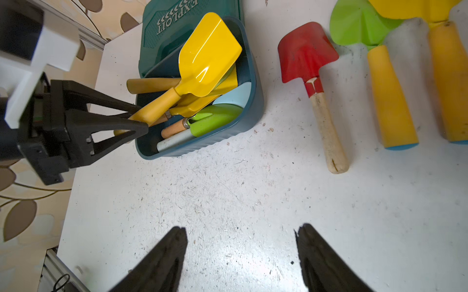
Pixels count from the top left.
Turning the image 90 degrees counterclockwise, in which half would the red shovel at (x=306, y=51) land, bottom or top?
top
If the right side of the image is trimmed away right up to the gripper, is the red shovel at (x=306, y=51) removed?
yes
